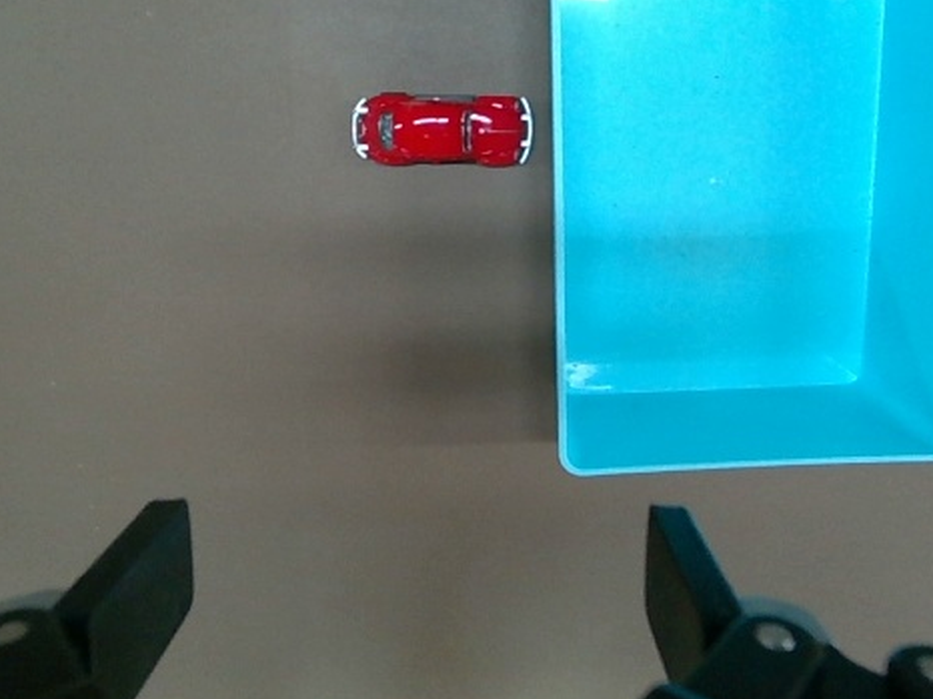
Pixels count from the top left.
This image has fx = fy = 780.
After a 48 cm push forward along its pointing axis, is the end effector still shy of the toy at pixel [399, 129]?
A: No B: Yes
A
After a 90 cm push forward along its pointing axis, is the end effector still shy of the light blue plastic box at pixel [773, 69]?
A: No B: Yes
A
how much do i slide the jaws over and up or down so they're lined up on the light blue plastic box at pixel [773, 69]
A: 21.3 cm to the right, 13.5 cm up B: 21.3 cm to the left, 13.5 cm up C: 21.3 cm to the right, 13.5 cm down D: 21.3 cm to the left, 13.5 cm down
A
How far to the side of the end effector does the toy at pixel [399, 129] lie?
A: 3.4 cm to the left B: 3.4 cm to the right
A
